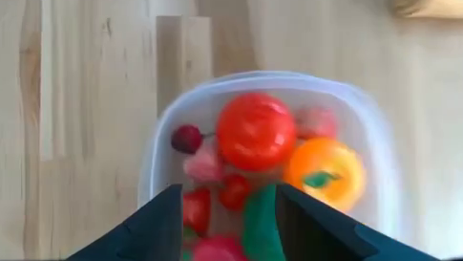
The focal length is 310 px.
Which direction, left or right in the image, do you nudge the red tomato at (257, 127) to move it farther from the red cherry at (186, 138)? right
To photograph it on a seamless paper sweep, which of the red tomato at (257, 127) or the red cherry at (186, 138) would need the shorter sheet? the red cherry
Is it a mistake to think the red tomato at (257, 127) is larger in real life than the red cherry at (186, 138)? no
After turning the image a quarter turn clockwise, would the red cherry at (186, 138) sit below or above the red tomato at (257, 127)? above
